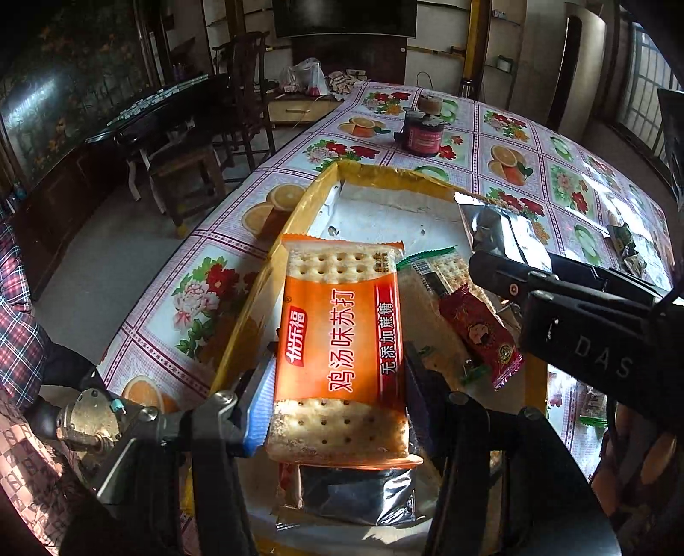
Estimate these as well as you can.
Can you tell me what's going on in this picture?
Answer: A gripper is holding an orange packet of crackers over a yellow-rimmed box of snacks on a table with a floral and fruit-patterned cloth.
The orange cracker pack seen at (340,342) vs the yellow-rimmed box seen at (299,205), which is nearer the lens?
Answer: The orange cracker pack
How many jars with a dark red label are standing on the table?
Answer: There is one jar.
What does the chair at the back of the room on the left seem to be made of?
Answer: Dark wood
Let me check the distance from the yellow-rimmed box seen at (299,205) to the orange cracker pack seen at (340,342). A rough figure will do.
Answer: ~120 millimeters
